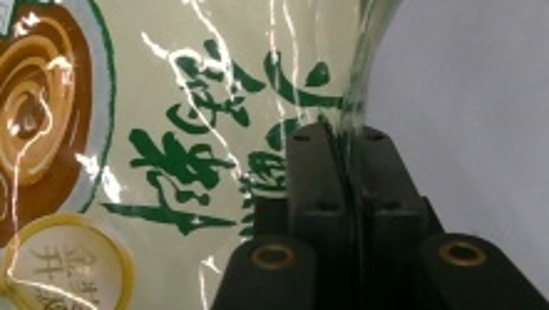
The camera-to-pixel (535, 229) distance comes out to 4.7 inches.
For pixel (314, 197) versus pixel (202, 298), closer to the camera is pixel (314, 197).
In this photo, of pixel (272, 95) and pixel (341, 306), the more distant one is pixel (272, 95).
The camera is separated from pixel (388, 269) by 3.1 inches.
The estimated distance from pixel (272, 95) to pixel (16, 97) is 2.4 inches.
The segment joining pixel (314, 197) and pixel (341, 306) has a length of 0.7 inches.
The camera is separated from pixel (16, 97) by 5.2 inches.
